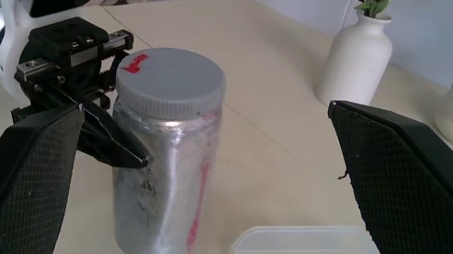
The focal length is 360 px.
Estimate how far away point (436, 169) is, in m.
0.064
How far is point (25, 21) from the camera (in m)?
0.210
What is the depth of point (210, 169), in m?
0.217
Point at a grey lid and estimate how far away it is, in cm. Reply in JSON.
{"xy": [168, 83], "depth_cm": 18.6}
